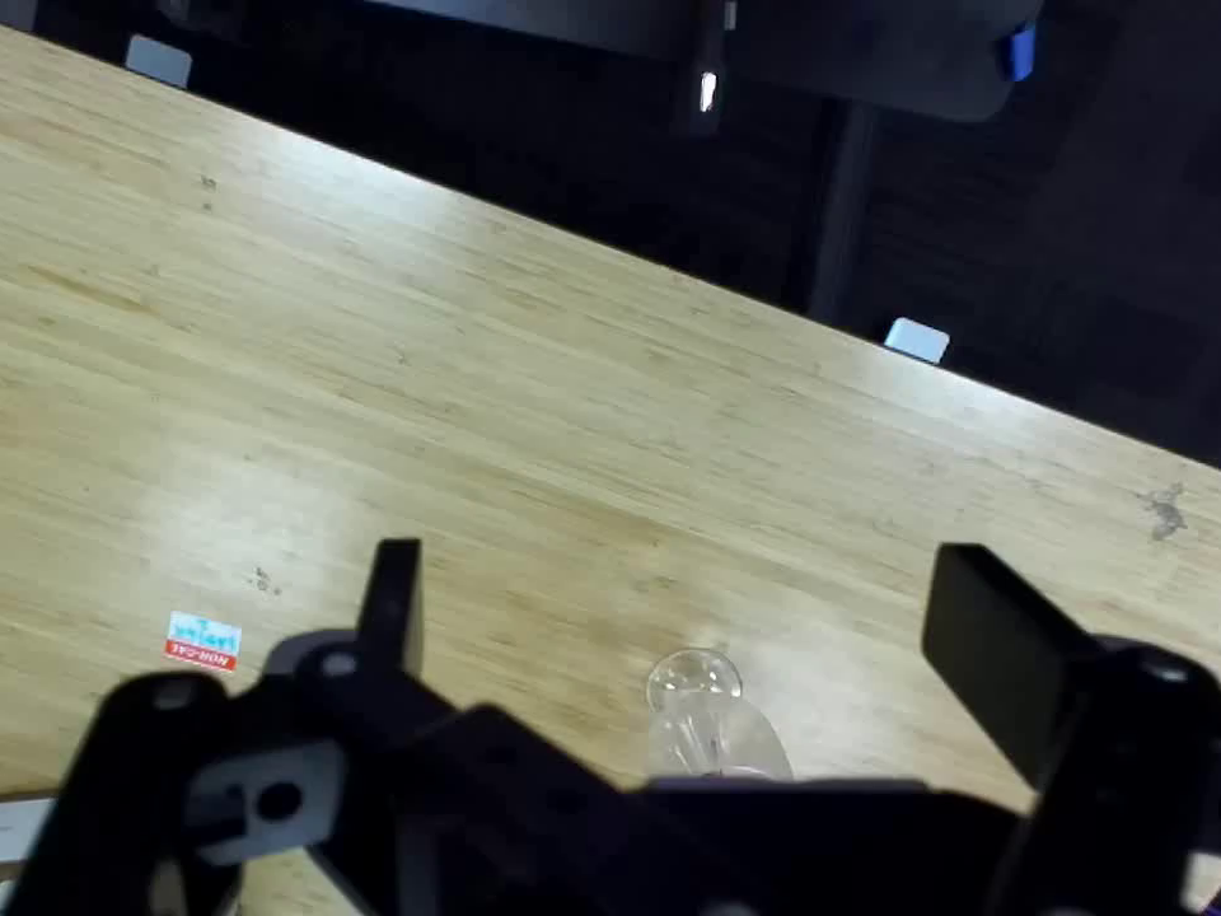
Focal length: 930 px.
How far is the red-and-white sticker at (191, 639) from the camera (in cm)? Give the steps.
Real span ≈ 5.1 cm
Edge pixels: (166, 633), (237, 650)
Span in pixels = √((237 - 166)² + (650 - 633)²) = 73 px
Distance from the camera = focal length × real span / span in pixels = 930 × 5.1 / 73 = 65.0 cm
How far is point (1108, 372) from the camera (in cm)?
134.0
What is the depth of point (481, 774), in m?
0.088
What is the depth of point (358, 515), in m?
0.626
